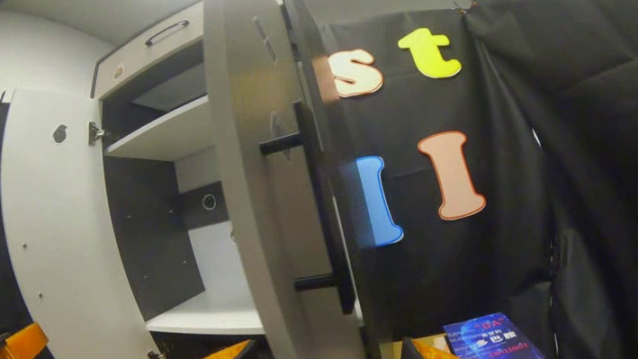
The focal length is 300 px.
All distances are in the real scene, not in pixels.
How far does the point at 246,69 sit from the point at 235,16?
0.060 m

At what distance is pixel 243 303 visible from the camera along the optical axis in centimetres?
59.1

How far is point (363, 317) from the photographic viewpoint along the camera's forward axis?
0.360m

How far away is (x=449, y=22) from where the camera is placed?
936mm

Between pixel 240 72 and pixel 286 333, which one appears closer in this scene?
pixel 286 333

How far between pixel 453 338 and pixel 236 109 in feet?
2.331

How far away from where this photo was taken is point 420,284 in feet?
2.744

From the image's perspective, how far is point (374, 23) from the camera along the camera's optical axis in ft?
3.267

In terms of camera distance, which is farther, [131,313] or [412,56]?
[412,56]

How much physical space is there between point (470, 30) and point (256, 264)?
4.115 ft

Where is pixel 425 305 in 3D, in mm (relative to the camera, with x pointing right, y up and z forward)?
(357, -468, 827)

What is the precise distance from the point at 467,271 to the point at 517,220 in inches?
10.32

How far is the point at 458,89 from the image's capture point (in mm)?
897

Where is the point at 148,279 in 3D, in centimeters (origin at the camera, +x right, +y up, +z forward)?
(-41.9, -25.4, 56.7)

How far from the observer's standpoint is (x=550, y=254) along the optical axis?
695 mm

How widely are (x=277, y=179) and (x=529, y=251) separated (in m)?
0.938

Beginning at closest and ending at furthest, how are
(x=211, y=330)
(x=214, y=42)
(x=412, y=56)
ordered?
(x=214, y=42) → (x=211, y=330) → (x=412, y=56)

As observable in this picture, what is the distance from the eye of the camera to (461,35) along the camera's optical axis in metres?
0.919

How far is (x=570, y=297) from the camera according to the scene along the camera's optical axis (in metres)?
0.566

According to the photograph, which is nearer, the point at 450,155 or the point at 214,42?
the point at 214,42

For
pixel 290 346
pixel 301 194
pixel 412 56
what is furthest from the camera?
pixel 412 56

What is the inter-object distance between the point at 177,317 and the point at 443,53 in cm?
126.2

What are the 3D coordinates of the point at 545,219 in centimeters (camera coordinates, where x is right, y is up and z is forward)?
(73.7, -11.3, 71.8)
